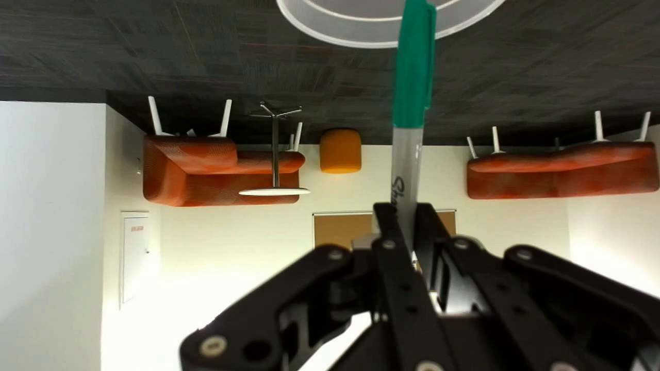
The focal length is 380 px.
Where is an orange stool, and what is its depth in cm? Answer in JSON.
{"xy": [340, 139], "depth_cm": 420.5}
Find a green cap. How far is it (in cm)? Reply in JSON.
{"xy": [413, 80], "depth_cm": 14.6}
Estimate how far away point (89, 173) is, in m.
2.663
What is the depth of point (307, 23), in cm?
17.5
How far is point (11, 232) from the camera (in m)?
2.511
